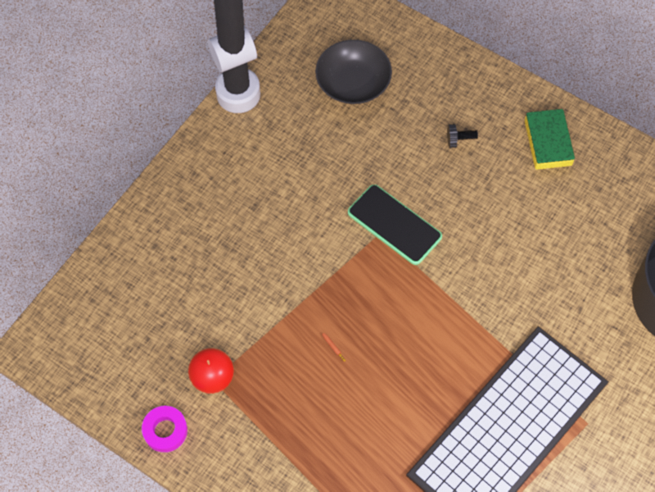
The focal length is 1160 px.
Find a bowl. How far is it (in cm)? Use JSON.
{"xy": [354, 71], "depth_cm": 192.7}
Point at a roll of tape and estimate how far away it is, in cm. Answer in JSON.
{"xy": [160, 416], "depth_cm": 165.7}
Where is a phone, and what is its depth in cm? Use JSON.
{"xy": [395, 224], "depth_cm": 179.7}
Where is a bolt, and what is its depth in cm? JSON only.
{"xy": [458, 135], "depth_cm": 184.7}
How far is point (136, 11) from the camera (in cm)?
274.2
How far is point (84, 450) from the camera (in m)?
2.29
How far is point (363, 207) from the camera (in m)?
1.81
